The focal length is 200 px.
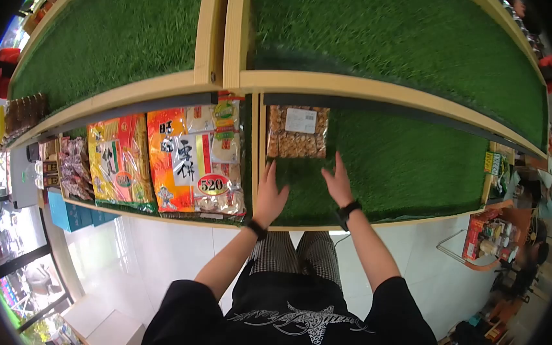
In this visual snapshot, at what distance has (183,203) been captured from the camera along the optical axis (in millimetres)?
574

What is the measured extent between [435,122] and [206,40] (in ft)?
2.624

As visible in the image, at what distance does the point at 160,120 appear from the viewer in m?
0.528

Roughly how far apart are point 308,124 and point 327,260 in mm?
513

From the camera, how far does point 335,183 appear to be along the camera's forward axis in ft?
1.576

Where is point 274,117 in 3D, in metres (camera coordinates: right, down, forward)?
(-0.003, -0.148, 0.525)

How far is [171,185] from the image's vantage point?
563 mm

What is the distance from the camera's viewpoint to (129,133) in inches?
21.71

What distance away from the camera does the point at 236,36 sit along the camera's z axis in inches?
5.95

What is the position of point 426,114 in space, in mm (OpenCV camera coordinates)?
(559, -217, 559)

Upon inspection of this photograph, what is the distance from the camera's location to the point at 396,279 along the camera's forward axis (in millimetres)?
283

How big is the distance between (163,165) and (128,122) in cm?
23.3

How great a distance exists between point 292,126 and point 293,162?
0.127 m

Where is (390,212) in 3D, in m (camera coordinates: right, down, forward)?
(0.424, 0.150, 0.638)

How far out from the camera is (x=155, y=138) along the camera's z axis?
543 millimetres

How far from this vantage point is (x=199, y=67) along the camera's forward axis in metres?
0.158

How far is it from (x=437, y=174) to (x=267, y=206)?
70.9 centimetres

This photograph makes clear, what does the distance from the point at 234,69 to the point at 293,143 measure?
393 millimetres
